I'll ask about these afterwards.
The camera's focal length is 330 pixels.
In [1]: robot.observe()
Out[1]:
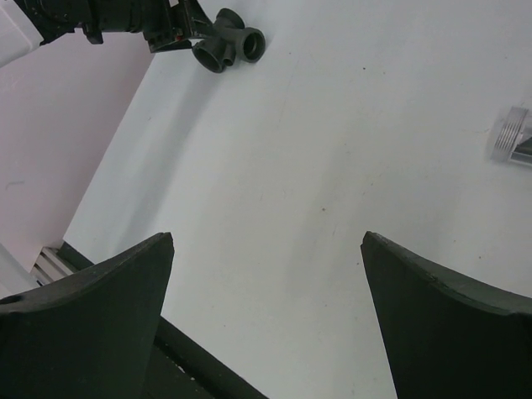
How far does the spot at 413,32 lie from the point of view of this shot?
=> approximately 0.477 m
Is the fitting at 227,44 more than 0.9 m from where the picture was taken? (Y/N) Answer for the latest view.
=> N
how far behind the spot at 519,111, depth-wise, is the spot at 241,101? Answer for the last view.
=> approximately 0.276 m
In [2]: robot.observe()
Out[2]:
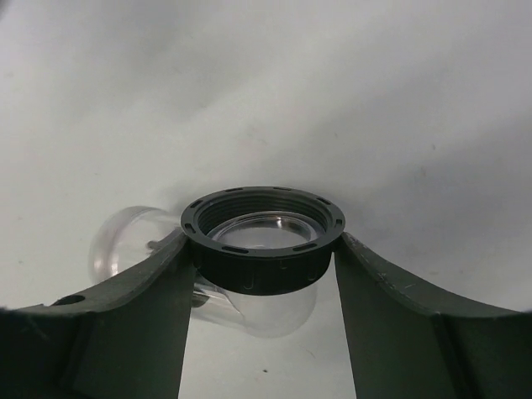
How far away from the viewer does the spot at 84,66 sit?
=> approximately 0.253 m
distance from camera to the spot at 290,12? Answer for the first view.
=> approximately 0.620 m
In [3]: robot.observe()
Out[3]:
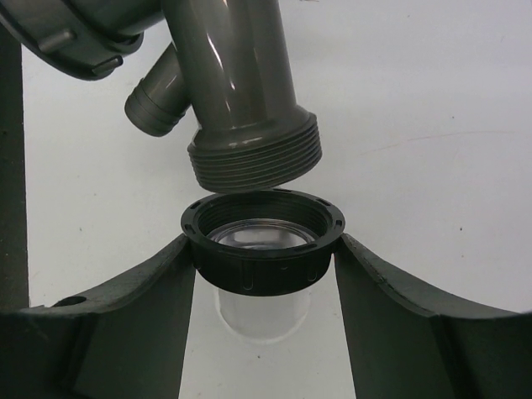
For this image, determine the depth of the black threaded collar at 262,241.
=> approximately 0.178 m
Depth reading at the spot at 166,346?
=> approximately 0.101 m
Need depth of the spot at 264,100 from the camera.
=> approximately 0.119 m
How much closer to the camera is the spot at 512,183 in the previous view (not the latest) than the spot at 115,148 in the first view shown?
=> 0.581 m
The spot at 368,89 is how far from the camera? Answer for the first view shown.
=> approximately 0.484 m
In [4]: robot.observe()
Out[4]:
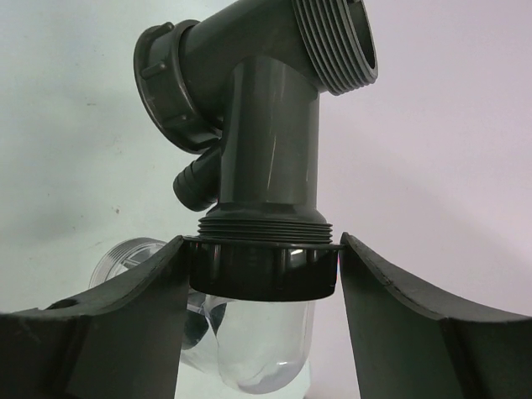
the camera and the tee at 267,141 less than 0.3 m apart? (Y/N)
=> Y
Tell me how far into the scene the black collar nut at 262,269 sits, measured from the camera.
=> approximately 0.122 m
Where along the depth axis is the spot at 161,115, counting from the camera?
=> approximately 0.158 m
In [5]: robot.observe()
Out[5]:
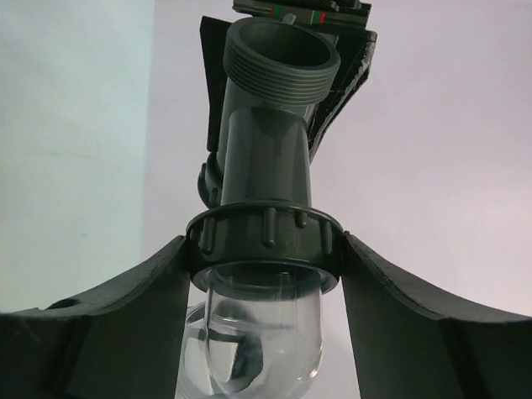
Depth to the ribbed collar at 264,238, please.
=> approximately 0.111 m
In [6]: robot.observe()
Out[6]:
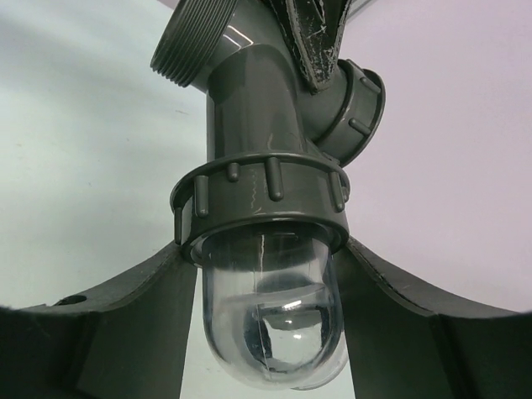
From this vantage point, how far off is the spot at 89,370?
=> approximately 0.063 m
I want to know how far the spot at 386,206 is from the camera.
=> approximately 0.667 m
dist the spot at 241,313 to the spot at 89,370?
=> approximately 0.064 m
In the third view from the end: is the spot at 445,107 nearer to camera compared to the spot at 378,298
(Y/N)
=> N
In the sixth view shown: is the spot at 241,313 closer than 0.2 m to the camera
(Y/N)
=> Y
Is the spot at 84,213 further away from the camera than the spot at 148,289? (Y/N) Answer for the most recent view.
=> Y
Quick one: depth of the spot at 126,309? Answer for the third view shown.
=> approximately 0.073 m
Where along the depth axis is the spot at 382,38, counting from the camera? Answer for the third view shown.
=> approximately 0.429 m
